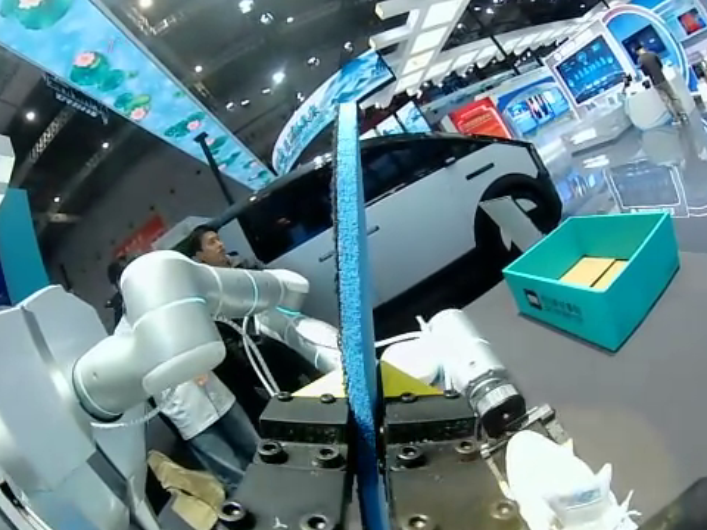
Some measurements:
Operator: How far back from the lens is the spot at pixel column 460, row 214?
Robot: Close to 273.0 centimeters.
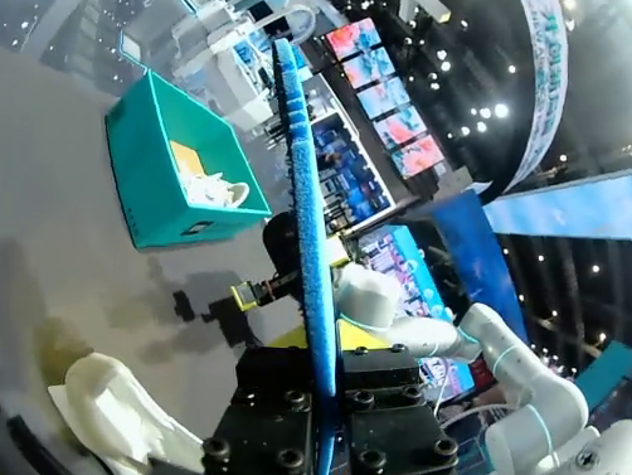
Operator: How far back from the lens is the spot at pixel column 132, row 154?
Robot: Close to 36.0 centimeters.
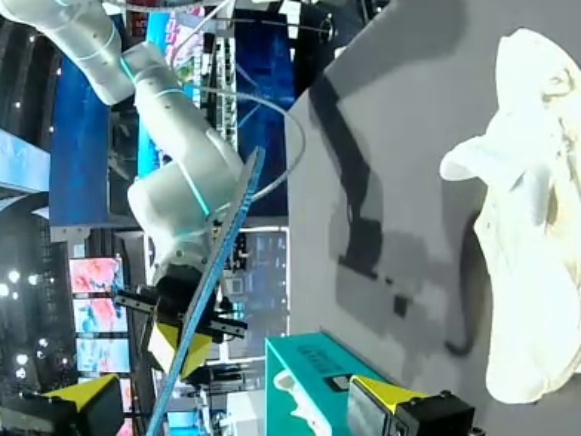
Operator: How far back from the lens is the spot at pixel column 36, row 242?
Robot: Close to 462.5 centimeters.
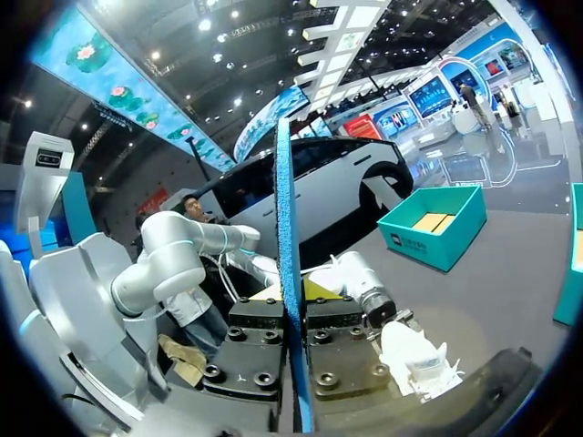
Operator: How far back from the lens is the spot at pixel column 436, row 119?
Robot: Close to 516.1 centimeters.
